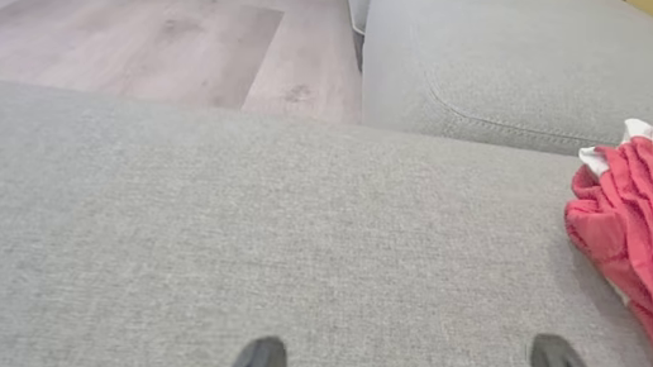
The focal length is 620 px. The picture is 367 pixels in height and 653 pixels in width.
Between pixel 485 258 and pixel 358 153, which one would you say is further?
pixel 358 153

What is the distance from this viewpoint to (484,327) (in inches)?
8.29

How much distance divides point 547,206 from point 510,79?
0.363m

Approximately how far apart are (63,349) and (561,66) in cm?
61.7

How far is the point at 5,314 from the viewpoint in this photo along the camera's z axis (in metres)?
0.199

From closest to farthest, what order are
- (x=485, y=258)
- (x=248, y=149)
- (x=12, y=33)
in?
(x=485, y=258) → (x=248, y=149) → (x=12, y=33)

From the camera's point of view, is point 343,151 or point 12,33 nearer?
point 343,151

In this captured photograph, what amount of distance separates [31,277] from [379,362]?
120mm

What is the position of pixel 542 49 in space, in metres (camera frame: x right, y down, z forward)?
(0.246, -0.152, 0.723)

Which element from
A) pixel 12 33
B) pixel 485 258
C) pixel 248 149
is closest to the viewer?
pixel 485 258

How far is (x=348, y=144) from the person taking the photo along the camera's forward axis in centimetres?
36.6

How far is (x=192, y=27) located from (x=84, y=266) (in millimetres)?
1849

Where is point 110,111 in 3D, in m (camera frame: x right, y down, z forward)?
(-0.119, -0.038, 0.376)

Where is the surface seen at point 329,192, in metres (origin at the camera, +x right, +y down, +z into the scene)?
(0.002, 0.005, 0.293)

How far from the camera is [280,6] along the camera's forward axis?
240.9 cm

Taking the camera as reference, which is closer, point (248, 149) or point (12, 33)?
point (248, 149)

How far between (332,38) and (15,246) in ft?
6.318

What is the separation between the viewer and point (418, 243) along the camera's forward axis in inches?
10.12

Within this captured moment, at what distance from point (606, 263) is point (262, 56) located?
1.670 m

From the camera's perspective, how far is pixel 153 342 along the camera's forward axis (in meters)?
0.192

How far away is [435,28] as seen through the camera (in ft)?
2.708

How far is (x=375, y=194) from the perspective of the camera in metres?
0.298

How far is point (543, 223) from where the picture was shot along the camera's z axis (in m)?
0.287
